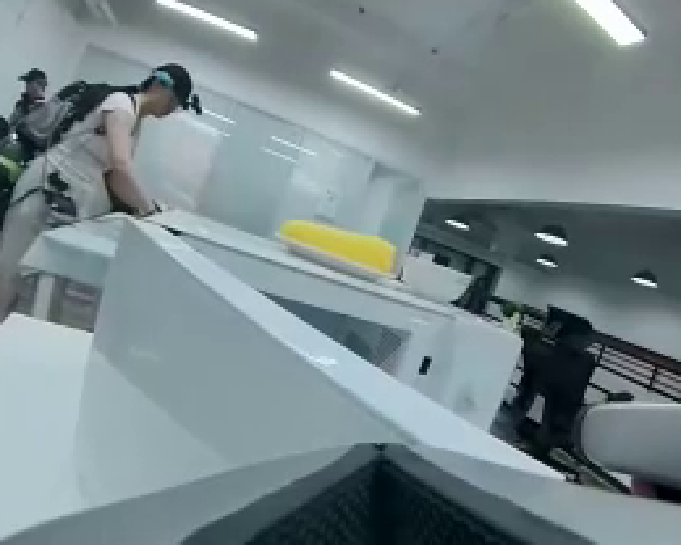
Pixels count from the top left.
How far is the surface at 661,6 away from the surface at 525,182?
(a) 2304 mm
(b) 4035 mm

(a) 2304 mm

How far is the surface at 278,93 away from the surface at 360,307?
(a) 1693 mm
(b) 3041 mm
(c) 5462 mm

(c) 5462 mm

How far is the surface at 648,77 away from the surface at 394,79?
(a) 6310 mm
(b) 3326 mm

(b) 3326 mm

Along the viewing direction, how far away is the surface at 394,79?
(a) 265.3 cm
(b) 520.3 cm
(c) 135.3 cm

(b) 520.3 cm

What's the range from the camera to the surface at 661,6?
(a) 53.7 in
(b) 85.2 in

(b) 85.2 in

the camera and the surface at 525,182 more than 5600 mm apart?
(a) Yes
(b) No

(b) No

